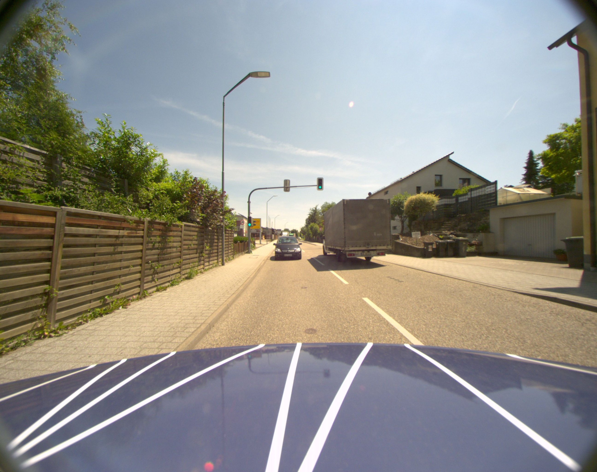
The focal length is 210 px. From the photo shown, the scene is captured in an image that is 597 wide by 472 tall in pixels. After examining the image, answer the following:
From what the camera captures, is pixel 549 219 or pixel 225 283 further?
pixel 549 219

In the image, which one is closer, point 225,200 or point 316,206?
point 225,200

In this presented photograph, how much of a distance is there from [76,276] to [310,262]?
11.0 metres

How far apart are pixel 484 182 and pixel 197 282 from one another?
32.8 metres

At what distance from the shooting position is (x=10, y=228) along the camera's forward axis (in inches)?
99.2

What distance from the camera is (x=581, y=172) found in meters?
6.84

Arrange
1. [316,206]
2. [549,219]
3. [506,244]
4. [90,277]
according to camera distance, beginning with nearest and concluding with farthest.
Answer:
1. [90,277]
2. [549,219]
3. [506,244]
4. [316,206]

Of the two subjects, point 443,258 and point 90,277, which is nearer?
point 90,277

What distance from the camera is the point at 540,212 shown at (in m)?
10.0

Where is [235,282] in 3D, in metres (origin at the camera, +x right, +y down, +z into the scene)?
(-2.25, 1.53, 7.31)

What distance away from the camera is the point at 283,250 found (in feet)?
44.6

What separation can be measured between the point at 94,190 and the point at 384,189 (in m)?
28.6

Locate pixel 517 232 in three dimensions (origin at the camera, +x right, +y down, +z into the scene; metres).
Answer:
(11.70, -0.31, 11.26)

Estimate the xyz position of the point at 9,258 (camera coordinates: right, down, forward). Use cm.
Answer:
(-349, 23, 251)

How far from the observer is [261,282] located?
7.74m

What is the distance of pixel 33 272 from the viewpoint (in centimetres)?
280

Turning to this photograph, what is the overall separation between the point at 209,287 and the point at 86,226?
3.62m

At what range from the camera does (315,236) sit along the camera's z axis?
47304 millimetres

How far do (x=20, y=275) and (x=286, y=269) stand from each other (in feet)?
28.3

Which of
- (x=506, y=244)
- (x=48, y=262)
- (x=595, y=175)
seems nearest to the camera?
(x=48, y=262)

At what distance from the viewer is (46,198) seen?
4.06 meters

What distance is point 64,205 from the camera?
4135mm

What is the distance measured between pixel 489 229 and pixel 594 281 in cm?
747
